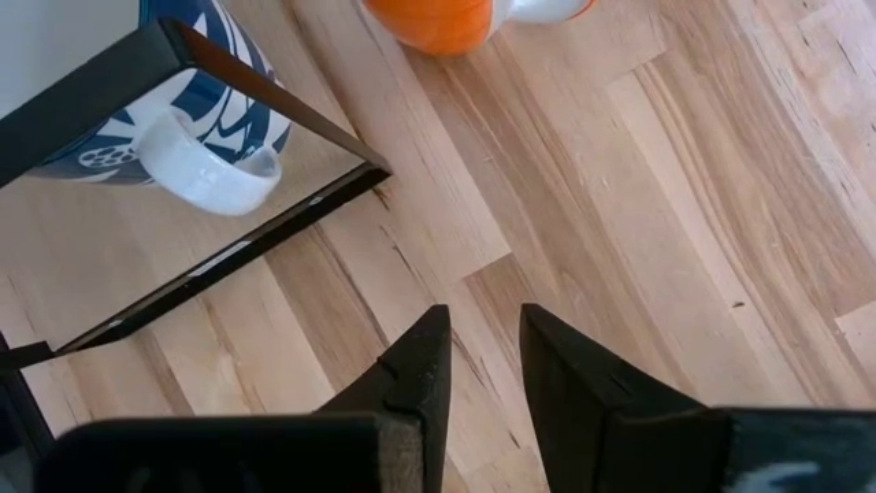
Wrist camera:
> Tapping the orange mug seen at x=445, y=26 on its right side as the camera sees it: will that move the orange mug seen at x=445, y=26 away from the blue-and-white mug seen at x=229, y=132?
No.
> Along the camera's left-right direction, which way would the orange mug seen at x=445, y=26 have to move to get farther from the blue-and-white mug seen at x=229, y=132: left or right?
Right.
